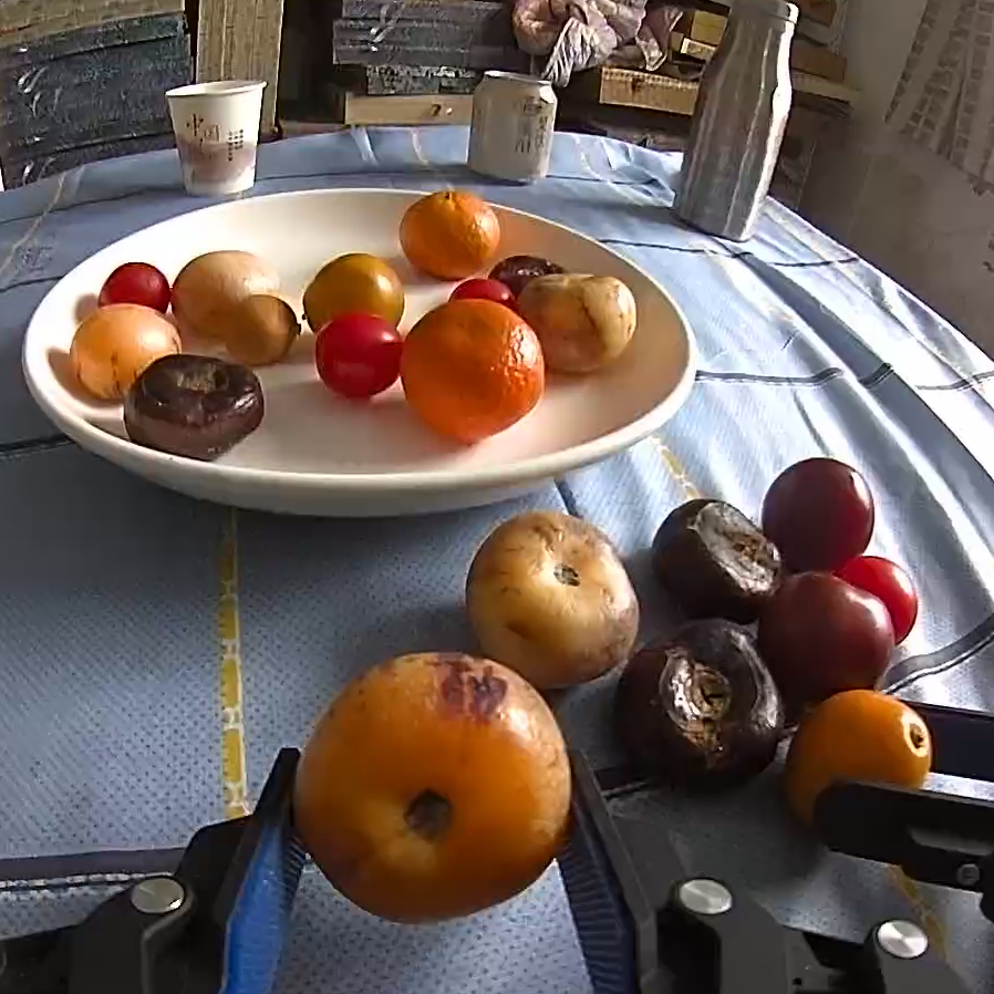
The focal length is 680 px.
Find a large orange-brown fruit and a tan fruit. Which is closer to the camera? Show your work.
Large orange-brown fruit: pixel (434, 785), depth ≈ 9.2 cm
Tan fruit: pixel (552, 597), depth ≈ 15.4 cm
Depths: 9.2 < 15.4
Closer to the camera: large orange-brown fruit
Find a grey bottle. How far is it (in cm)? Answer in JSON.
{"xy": [738, 115], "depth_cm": 36.8}
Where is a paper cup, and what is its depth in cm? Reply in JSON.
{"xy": [215, 137], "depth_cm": 37.4}
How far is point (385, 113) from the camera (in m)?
1.063
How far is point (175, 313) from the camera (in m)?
0.245
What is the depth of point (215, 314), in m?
0.236
